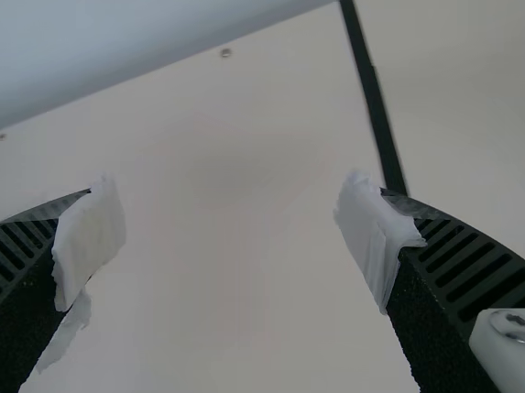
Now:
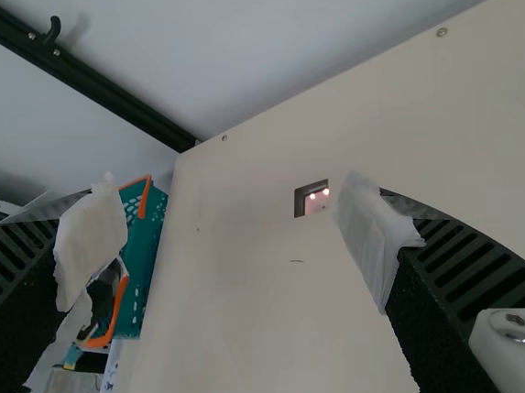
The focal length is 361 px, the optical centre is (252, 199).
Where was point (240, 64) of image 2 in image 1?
[9, 51]
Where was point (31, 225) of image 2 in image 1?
on the gripper
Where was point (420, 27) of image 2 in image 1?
[213, 41]
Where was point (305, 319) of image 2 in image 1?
[74, 367]
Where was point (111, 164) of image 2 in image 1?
out of view
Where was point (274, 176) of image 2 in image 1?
[53, 194]
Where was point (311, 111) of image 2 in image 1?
[98, 120]
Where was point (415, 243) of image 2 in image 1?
on the gripper
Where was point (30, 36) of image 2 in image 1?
out of view
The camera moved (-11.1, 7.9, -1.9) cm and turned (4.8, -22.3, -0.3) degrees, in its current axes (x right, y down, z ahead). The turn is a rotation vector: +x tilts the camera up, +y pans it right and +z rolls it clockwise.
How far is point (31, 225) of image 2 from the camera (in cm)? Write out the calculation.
In image 1: it moves with the camera, so can't triangulate
Depth by eye: about 9.1 cm
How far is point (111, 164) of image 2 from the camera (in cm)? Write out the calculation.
In image 1: out of view, so can't triangulate
Depth by eye: about 102.6 cm
